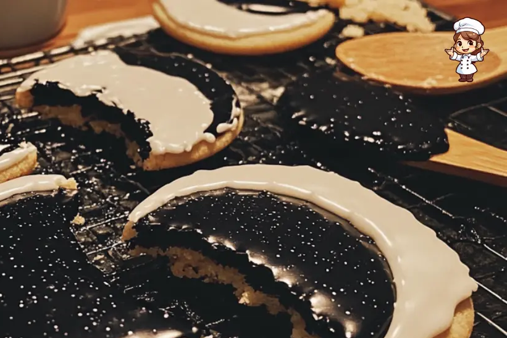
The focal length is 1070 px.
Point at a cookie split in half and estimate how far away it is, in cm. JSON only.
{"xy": [319, 268], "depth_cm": 29.5}
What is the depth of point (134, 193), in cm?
35.4
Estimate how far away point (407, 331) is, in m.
0.279
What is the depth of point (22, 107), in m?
0.394
